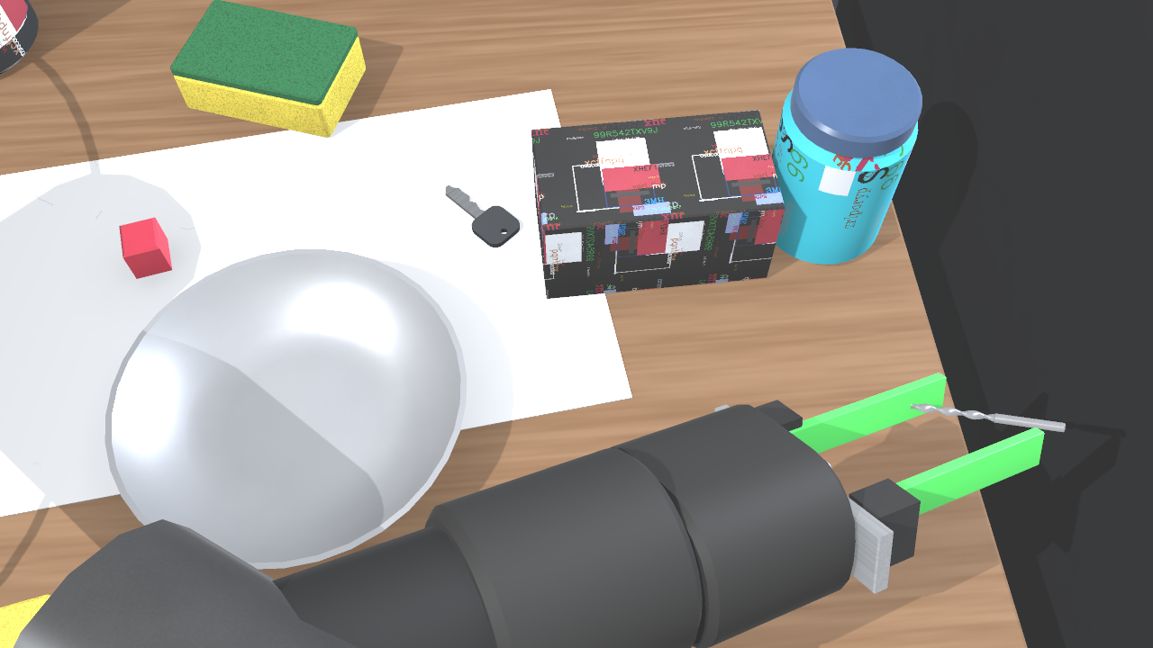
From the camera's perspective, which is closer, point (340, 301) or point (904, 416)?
point (904, 416)

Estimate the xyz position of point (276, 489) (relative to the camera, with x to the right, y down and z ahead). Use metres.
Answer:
(-0.147, 0.081, 0.519)

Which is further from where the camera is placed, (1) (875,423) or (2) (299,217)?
(2) (299,217)

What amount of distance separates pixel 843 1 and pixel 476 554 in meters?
0.652

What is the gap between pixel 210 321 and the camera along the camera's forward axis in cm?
55.3

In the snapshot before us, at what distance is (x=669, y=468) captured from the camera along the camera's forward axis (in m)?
0.323

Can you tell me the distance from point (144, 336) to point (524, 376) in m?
0.192

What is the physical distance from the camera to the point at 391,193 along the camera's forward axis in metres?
0.618

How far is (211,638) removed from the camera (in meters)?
0.256

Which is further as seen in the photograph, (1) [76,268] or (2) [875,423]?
(1) [76,268]

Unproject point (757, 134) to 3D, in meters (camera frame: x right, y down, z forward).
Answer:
(0.095, -0.099, 0.556)

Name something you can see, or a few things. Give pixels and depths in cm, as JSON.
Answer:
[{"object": "block", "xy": [145, 247], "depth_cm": 57.0}, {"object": "key", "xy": [486, 220], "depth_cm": 60.4}]

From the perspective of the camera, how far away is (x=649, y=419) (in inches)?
21.37

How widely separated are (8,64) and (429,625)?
55.5cm

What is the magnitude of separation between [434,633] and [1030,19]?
1.399 feet

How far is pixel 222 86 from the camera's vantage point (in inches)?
24.60

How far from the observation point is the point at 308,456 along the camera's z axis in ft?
1.732

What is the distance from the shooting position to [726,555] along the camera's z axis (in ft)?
0.990
